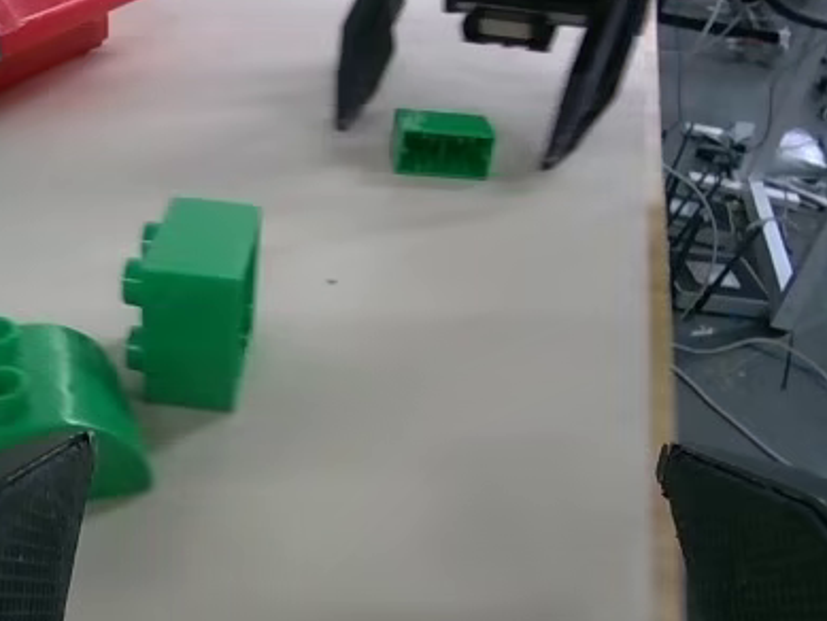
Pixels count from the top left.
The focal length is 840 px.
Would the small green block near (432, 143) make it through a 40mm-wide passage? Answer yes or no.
yes
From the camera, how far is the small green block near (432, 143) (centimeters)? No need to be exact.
I'd say 27cm.
